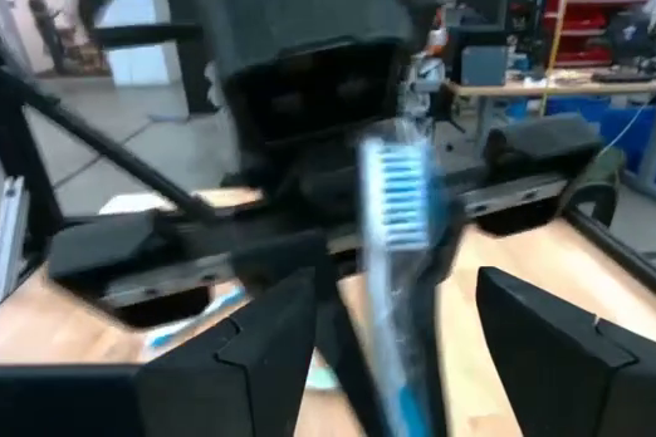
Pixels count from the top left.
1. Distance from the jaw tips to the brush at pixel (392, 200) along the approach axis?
about 0.8 cm
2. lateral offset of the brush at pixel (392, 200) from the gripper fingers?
left 0.1 cm
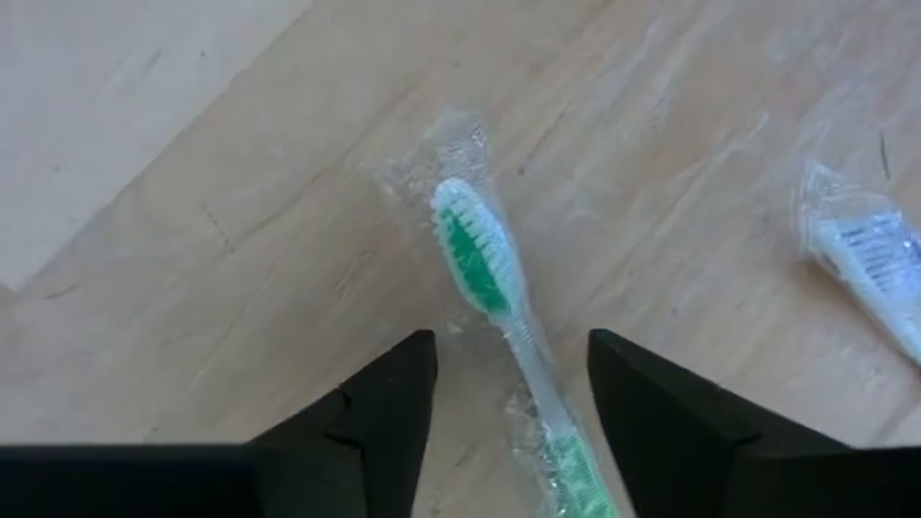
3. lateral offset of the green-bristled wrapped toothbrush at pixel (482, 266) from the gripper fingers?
left 0.7 cm
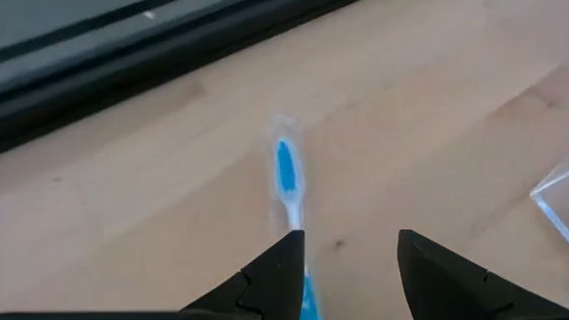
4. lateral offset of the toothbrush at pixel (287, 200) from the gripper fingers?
left 2.5 cm
